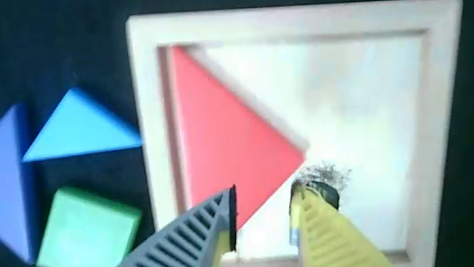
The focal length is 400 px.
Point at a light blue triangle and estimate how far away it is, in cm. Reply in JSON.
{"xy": [80, 127], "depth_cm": 15.4}
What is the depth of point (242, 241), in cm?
17.5
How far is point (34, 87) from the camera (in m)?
0.156
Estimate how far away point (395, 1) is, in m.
0.144
